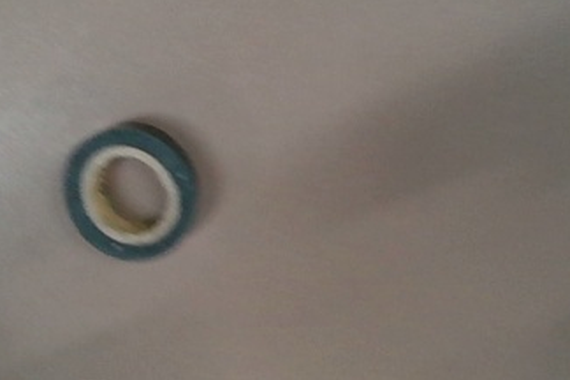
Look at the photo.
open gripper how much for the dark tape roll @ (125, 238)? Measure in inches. 2.0 inches.
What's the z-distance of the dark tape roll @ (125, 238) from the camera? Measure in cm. 27.1 centimeters.
